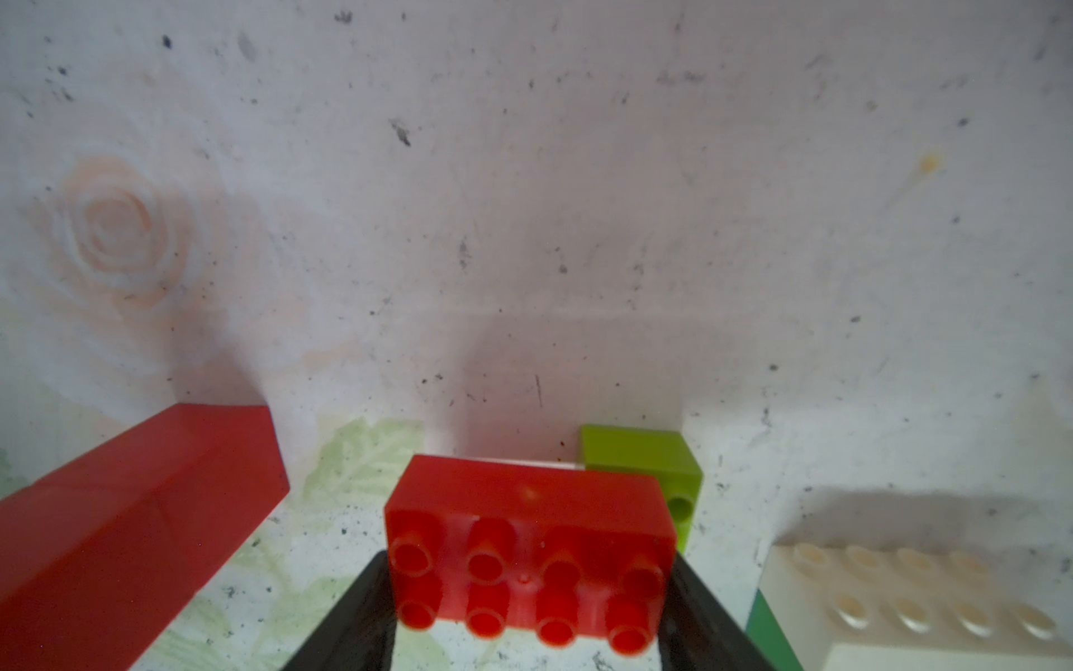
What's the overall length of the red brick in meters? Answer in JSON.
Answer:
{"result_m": 0.061}
